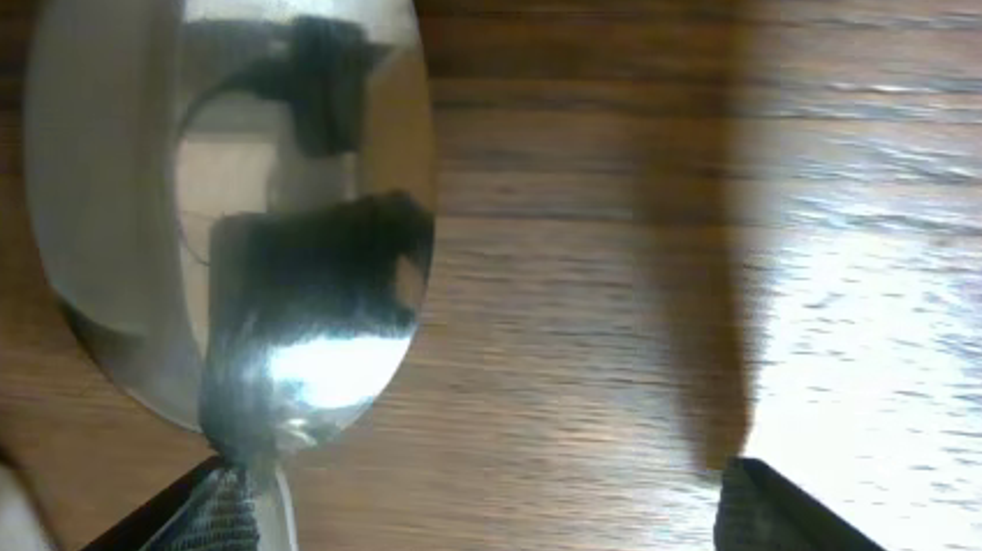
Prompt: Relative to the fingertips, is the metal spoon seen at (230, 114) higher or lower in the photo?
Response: Higher

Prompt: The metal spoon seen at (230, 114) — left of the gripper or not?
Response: Yes

